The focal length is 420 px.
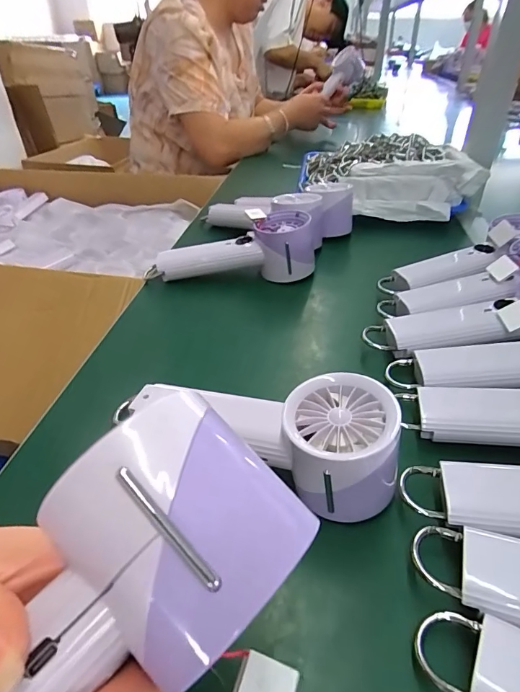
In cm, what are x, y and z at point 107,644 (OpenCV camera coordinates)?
(-3.9, 7.7, 10.8)

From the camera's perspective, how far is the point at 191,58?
2.995 feet

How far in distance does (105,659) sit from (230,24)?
4.369 ft

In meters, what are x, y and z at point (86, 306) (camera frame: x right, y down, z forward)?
(-0.216, -0.049, 0.526)

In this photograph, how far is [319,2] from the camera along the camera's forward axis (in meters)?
1.880

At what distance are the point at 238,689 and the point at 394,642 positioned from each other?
3.88 inches

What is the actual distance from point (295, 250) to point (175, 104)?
719 mm

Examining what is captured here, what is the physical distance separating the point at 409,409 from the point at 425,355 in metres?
0.049

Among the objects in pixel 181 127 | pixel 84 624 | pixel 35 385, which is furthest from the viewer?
pixel 181 127

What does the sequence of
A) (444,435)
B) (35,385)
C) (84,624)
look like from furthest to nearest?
(35,385)
(444,435)
(84,624)

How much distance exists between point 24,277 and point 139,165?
77.5cm

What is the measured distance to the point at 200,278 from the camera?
48.3 cm

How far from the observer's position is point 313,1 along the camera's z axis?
188.5cm

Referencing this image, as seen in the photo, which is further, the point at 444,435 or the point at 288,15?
the point at 288,15

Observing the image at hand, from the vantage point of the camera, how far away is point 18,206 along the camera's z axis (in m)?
0.941

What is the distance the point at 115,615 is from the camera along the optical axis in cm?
10.9

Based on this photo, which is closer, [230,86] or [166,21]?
[166,21]

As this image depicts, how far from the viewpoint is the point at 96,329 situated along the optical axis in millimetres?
530

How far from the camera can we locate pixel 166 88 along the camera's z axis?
96.3 centimetres

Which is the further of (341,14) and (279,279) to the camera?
(341,14)

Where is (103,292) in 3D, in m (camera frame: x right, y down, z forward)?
(-0.194, -0.067, 0.521)

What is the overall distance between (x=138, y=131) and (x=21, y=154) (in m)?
1.075

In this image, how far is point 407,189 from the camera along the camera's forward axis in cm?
58.1
